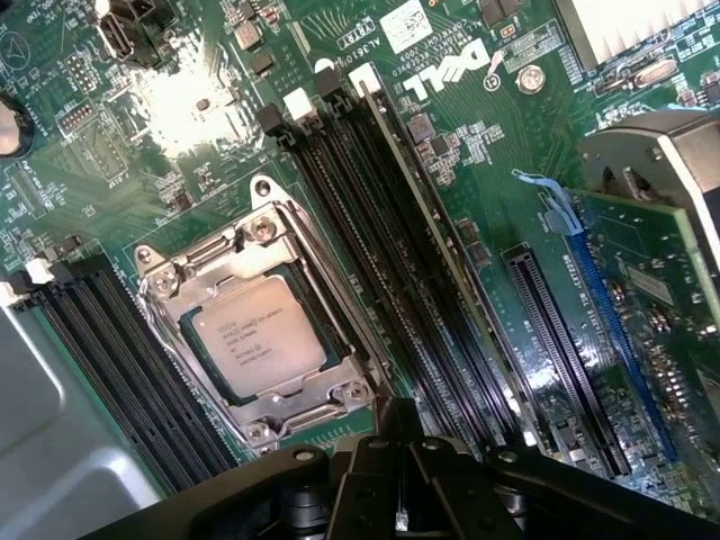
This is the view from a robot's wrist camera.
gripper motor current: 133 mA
Q: Can you measure pixel (518, 16) to the motherboard near (473, 203)? No need to be exact.
A: 6 centimetres
Q: How far does the cpu near (250, 338) sit from pixel (60, 433)? No need to be exact.
A: 9 centimetres
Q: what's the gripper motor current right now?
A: 133 mA
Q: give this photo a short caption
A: gripper over an open computer's circuit board
Q: Of pixel (518, 16) and the cpu near (250, 338), which is a longer way from the camera?
A: the cpu near (250, 338)
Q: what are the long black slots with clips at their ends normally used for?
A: holding memory modules
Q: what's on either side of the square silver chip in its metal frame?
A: there's a bank of long black slots on each side of it.
